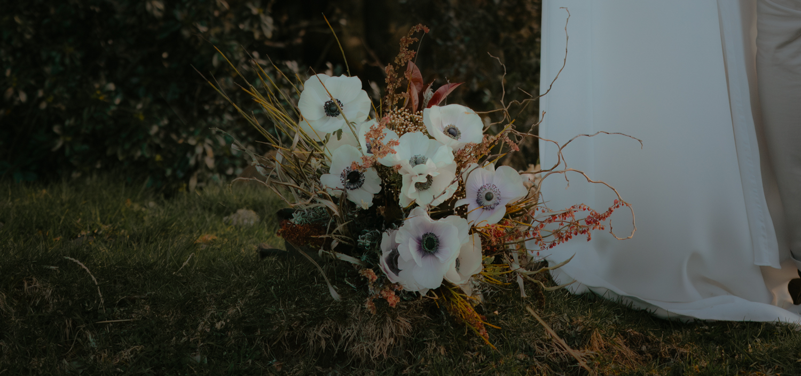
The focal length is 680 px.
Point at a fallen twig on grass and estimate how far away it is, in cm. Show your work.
Pixel: (93, 279)
Edges: (67, 256), (105, 311)
Apparent span = √((105 − 67)² + (311 − 256)²) = 67 px
Physical span ≈ 9.3 cm
Depth = focal length × physical span / apparent span = 680 × 9.3 / 67 = 94.4 cm
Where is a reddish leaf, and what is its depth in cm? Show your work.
Pixel: (413, 86)
Edges: (413, 62), (414, 111)
Apparent span = √((414 − 413)² + (111 − 62)²) = 49 px
Physical span ≈ 6.5 cm
Depth = focal length × physical span / apparent span = 680 × 6.5 / 49 = 90.2 cm
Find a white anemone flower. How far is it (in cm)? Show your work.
Pixel: (431, 246)
Edges: (418, 285), (439, 219)
Apparent span = √((439 − 418)² + (285 − 219)²) = 69 px
Physical span ≈ 8.1 cm
Depth = focal length × physical span / apparent span = 680 × 8.1 / 69 = 79.8 cm
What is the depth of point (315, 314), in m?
0.895
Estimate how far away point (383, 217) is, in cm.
87.7
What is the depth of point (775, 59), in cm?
103.5
